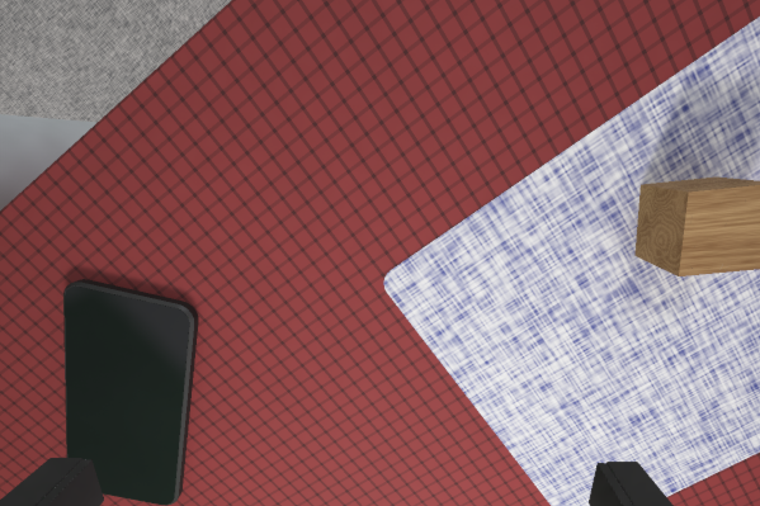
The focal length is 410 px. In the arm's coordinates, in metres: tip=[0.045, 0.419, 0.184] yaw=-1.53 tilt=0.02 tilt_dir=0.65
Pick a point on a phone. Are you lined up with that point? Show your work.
Phone: pixel (128, 387)
Where the gripper would land: (386, 266)
Gap right in the image ≈ -0.155 m
Gap up in the image ≈ -0.076 m
Image right, in the arm's axes = (cos(yaw), sin(yaw)) = (cos(-1.53), sin(-1.53)) = (0.041, -0.999)
Image up, in the arm's axes = (-sin(yaw), cos(yaw)) = (0.999, 0.041)
Move = gap right × image right + gap up × image up = -0.155 × (0.041, -0.999) + (-0.076) × (0.999, 0.041) = (-0.082, 0.152) m
Target = tip + move = (0.045, 0.419) + (-0.082, 0.152) = (-0.037, 0.571) m
Distance to move = √((-0.082)² + 0.152²) = 0.173 m
Lined up (within 0.02 m)? 0.173 ≥ 0.02, so no
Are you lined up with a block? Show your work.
Block: pixel (706, 225)
Where the gripper would land: (386, 266)
Gap right in the image ≈ 0.143 m
Gap up in the image ≈ 0.033 m
Image right, in the arm's axes = (cos(yaw), sin(yaw)) = (cos(-1.53), sin(-1.53)) = (0.041, -0.999)
Image up, in the arm's axes = (-sin(yaw), cos(yaw)) = (0.999, 0.041)
Move = gap right × image right + gap up × image up = 0.143 × (0.041, -0.999) + 0.033 × (0.999, 0.041) = (0.039, -0.142) m
Target = tip + move = (0.045, 0.419) + (0.039, -0.142) = (0.084, 0.277) m
Distance to move = √(0.039² + (-0.142)²) = 0.147 m
Lined up (within 0.02 m)? 0.147 ≥ 0.02, so no
